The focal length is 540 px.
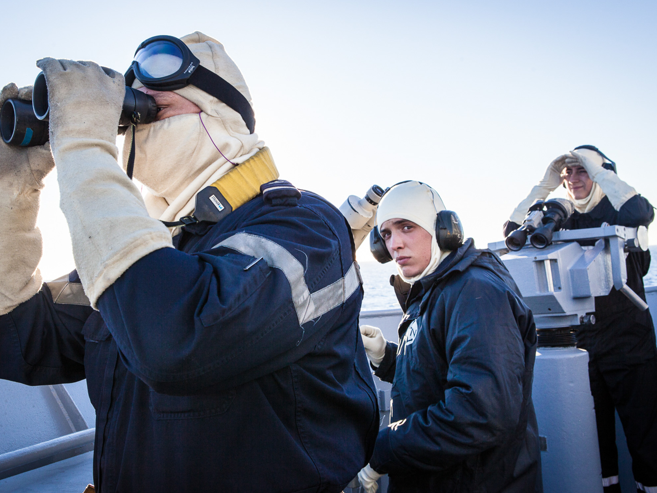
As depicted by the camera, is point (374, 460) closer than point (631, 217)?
Yes

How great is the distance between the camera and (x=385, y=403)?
2453 mm

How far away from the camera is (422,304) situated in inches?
80.2

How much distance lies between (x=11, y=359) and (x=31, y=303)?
0.13m

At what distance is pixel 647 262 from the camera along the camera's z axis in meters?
3.59

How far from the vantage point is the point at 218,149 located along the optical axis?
3.71 ft

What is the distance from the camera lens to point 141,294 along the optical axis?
74 cm

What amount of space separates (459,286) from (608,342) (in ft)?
6.21

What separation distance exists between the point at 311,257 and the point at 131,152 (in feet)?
1.68

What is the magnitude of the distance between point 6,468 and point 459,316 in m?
1.71

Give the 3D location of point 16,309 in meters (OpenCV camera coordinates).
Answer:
(-0.69, 0.14, 1.17)

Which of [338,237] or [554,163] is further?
[554,163]

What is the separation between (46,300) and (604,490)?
3.25m

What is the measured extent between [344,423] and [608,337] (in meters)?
2.80

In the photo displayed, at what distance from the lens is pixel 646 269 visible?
356cm

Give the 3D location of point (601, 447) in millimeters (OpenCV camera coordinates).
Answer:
(1616, 1191, 3286)

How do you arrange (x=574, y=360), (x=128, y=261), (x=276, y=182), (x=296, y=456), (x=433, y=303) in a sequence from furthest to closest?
(x=574, y=360) > (x=433, y=303) > (x=276, y=182) > (x=296, y=456) > (x=128, y=261)

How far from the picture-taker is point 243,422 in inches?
34.8

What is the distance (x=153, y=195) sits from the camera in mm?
1259

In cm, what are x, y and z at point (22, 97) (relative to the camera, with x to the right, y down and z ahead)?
(-61, -30, 107)

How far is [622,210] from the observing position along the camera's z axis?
3.53 metres

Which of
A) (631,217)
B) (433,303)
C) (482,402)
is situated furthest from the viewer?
(631,217)

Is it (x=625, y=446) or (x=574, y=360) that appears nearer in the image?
(x=574, y=360)
